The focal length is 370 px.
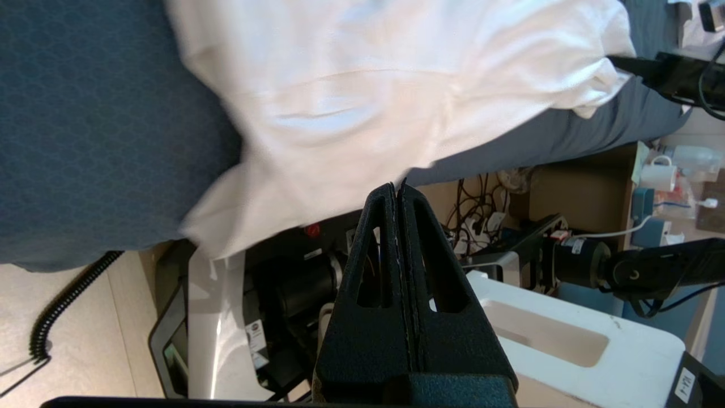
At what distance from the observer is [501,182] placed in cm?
157.3

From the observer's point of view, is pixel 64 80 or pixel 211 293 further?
pixel 211 293

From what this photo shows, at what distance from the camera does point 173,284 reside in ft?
2.127

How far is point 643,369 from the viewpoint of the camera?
0.312 m

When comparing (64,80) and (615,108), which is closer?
(64,80)

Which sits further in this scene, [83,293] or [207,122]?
[83,293]

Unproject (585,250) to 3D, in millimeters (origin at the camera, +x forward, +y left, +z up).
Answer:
(615, -379, -68)

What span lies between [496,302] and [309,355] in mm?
399

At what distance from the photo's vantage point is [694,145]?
134.1 centimetres

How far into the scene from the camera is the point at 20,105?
162 millimetres

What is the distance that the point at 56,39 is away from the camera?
16.3 centimetres

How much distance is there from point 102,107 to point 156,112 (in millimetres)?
24

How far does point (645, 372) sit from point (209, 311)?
53.4cm

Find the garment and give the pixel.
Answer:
(369, 97)

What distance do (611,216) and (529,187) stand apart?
0.332m

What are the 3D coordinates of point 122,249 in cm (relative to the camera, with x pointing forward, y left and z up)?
(22.7, 14.8, -2.4)

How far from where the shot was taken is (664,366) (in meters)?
0.311

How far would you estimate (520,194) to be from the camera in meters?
1.605
